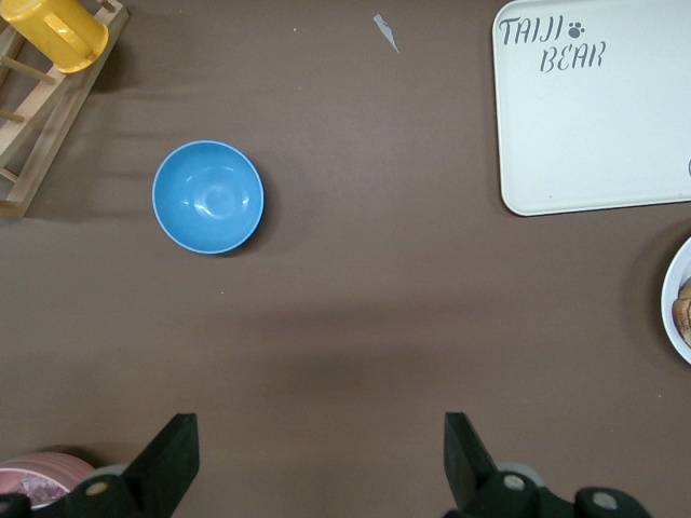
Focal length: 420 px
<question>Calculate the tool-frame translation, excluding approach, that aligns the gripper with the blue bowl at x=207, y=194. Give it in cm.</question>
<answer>Go 17.2 centimetres left and 11.8 centimetres up.</answer>
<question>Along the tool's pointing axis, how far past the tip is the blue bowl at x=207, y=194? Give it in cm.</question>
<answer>38.4 centimetres.</answer>
